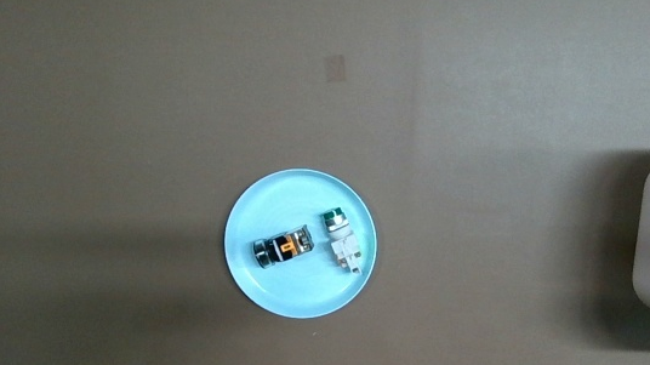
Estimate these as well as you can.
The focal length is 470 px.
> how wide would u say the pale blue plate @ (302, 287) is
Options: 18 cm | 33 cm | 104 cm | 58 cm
18 cm
